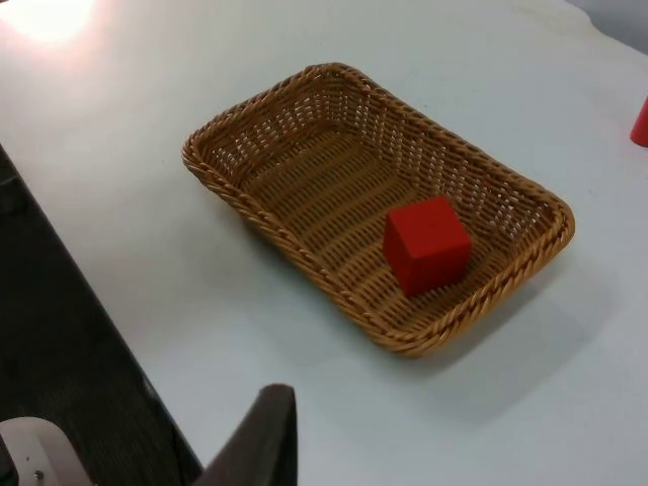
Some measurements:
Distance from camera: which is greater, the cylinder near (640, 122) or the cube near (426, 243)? the cylinder
